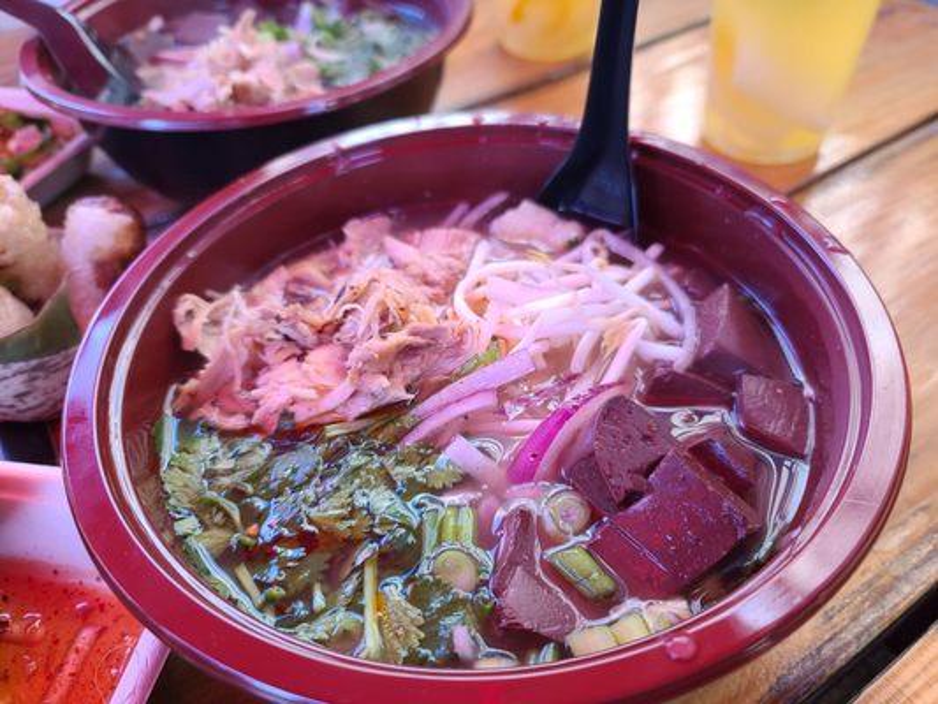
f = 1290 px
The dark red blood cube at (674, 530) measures 3 cm across.
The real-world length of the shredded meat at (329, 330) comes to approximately 8 cm.
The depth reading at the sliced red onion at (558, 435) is 30 cm.
